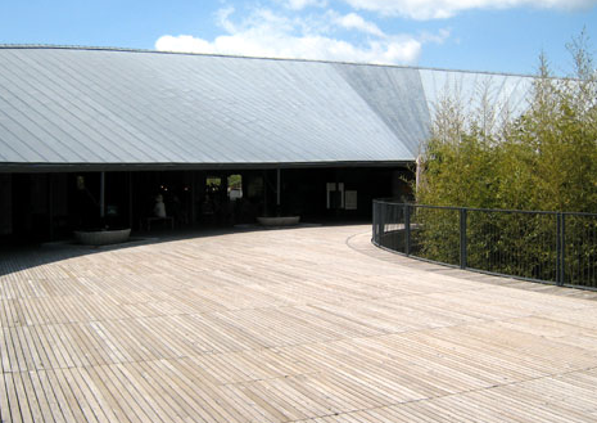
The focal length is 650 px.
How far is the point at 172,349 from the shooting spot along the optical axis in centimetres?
647

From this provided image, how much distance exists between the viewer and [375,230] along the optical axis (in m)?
15.6

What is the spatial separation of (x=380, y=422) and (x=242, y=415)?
0.98 m

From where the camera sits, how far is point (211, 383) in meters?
5.36

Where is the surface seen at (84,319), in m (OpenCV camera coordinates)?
(-2.59, 1.30, 7.81)

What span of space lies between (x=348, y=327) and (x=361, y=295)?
1.98m

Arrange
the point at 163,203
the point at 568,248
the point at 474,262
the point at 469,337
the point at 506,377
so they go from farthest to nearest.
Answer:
the point at 163,203 > the point at 474,262 > the point at 568,248 > the point at 469,337 > the point at 506,377

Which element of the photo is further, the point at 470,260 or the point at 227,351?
the point at 470,260

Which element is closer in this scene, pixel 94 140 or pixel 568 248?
pixel 568 248

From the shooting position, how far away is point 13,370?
5686 millimetres

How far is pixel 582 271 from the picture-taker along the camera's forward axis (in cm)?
974

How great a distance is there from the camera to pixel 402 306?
333 inches

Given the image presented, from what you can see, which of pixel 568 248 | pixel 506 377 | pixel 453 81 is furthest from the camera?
pixel 453 81

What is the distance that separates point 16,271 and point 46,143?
15.9 feet

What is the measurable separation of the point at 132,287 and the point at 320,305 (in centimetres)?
323

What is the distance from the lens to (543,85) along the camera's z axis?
1276cm

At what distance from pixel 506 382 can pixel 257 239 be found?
12.3 metres

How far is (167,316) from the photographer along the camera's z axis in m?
7.94

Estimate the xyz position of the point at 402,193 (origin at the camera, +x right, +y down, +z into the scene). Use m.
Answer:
(4.00, -0.69, 25.27)

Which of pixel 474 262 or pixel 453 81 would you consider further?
pixel 453 81

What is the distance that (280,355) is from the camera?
622cm

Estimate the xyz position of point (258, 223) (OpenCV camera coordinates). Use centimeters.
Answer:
(-138, 40, 2261)

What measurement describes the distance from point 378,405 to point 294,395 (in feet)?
2.17
